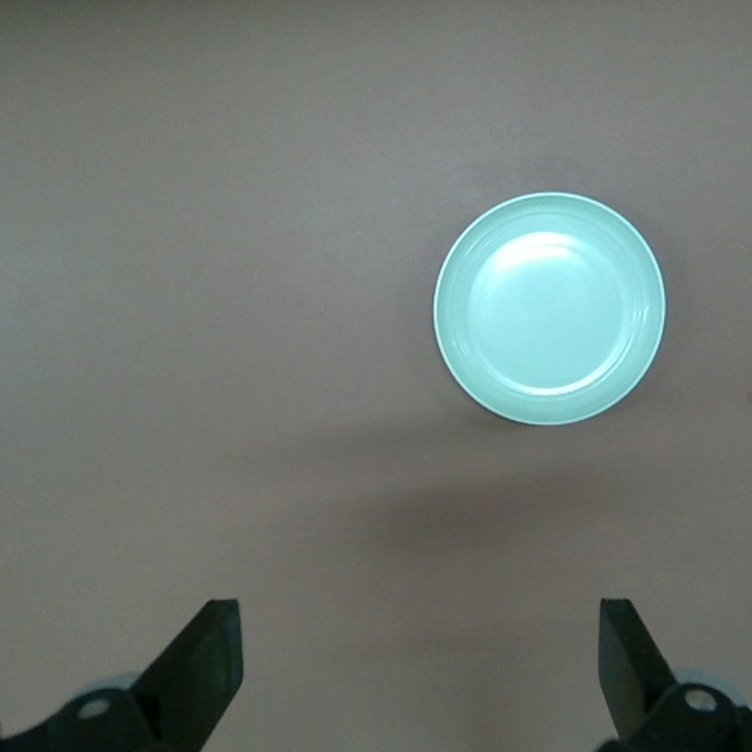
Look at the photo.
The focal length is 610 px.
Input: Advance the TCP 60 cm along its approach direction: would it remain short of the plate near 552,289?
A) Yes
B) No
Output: B) No
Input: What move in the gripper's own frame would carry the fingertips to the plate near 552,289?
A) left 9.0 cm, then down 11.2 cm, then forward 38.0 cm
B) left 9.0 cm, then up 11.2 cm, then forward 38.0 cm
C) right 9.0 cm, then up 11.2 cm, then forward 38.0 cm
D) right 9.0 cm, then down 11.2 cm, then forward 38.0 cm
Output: C) right 9.0 cm, then up 11.2 cm, then forward 38.0 cm
